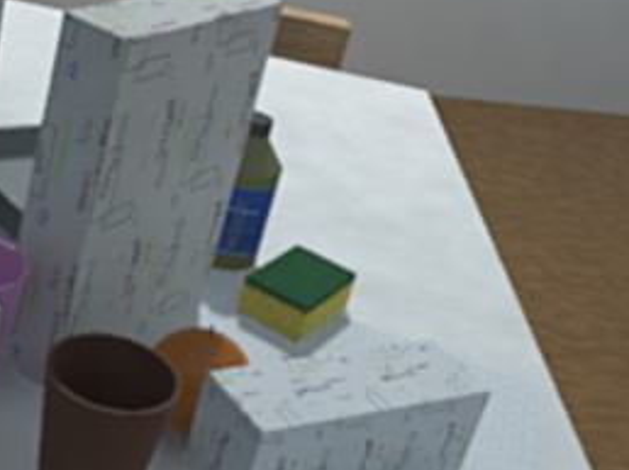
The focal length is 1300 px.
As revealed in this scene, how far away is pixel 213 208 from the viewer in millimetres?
1014

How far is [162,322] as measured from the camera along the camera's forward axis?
102.5cm

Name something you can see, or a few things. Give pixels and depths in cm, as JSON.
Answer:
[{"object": "box", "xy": [137, 161], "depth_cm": 87.5}]

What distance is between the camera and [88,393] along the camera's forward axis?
0.812m

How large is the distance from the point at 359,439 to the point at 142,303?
0.207 m

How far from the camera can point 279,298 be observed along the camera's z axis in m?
1.066

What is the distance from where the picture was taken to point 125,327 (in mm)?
971

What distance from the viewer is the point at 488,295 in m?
1.250

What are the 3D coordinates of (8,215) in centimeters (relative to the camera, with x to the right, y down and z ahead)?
(-26.1, -1.6, 109.1)

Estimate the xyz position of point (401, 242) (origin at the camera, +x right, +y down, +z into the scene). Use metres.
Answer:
(0.084, 0.007, 1.303)

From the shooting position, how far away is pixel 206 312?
1074 mm

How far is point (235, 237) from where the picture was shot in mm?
1135

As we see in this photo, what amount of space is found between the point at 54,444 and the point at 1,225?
38.7 centimetres
